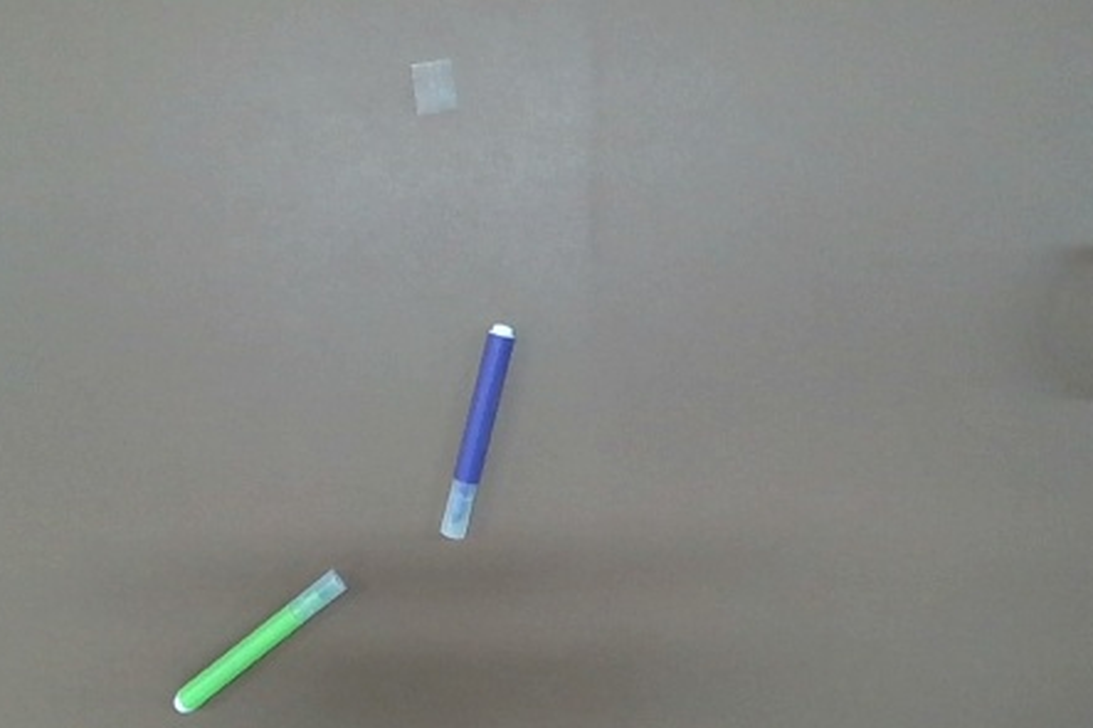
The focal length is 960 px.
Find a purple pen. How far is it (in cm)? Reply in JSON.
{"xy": [482, 430], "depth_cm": 57.8}
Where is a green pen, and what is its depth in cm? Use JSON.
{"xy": [260, 642], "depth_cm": 59.3}
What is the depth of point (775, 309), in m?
0.572
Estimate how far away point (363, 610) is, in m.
0.600
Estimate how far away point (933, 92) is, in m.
0.555
